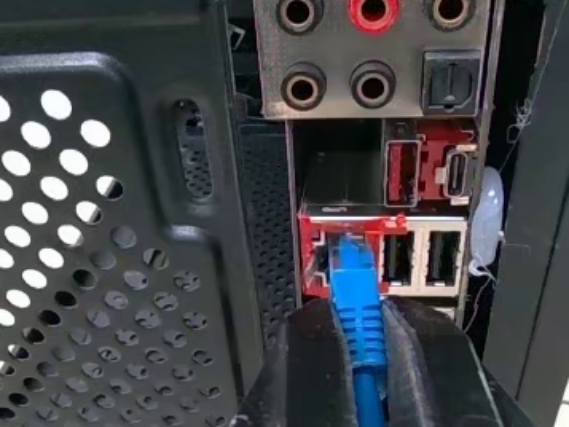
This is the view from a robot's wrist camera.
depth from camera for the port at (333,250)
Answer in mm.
115

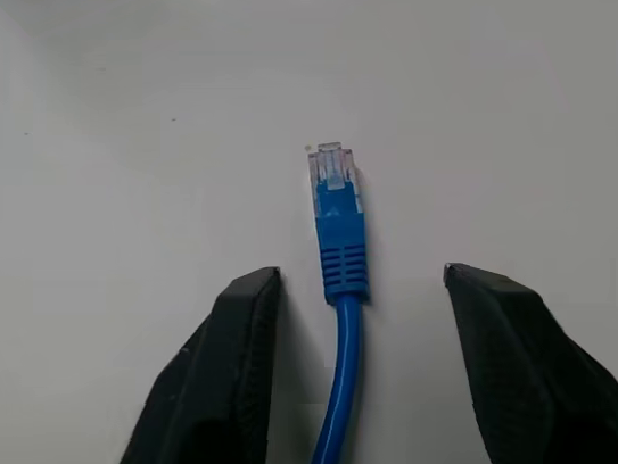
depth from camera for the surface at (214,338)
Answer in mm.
69

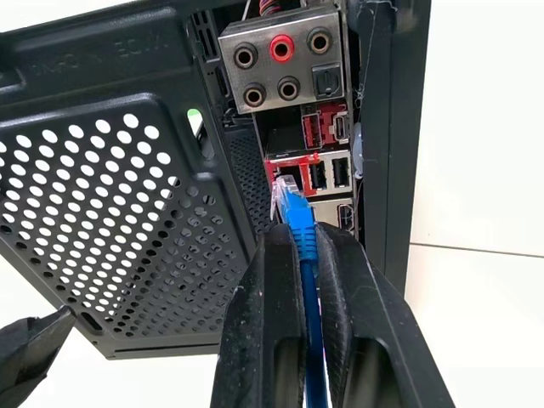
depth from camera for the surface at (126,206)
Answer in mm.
139

